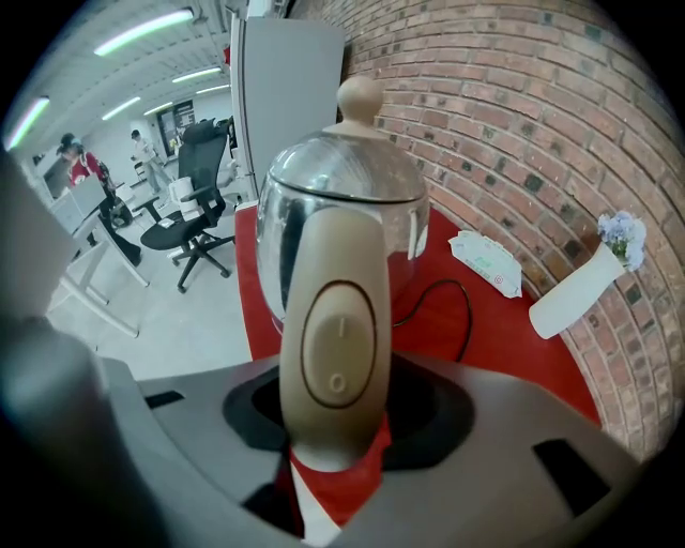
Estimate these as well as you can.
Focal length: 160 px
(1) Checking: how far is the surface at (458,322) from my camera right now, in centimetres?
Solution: 23.7 centimetres.
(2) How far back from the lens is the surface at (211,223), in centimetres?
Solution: 89.6 centimetres.
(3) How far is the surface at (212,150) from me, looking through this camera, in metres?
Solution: 0.859 metres.
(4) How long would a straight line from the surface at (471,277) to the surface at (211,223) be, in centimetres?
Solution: 137.4 centimetres.
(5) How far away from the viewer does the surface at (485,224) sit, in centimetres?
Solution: 38.7 centimetres.
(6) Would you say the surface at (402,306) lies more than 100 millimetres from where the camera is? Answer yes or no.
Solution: Yes.
